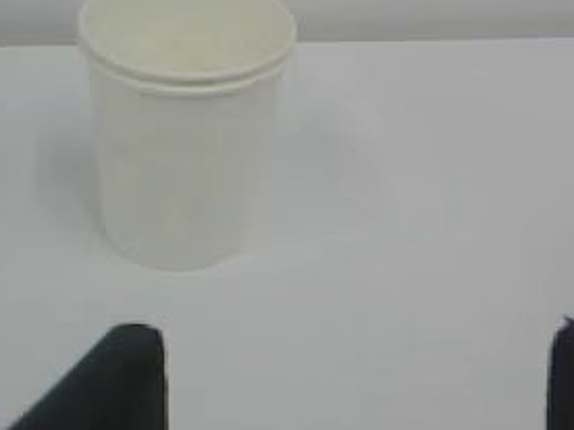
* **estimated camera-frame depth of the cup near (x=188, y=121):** 0.317 meters
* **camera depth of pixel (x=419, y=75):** 0.497 meters
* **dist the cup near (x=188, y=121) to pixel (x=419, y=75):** 0.208 meters
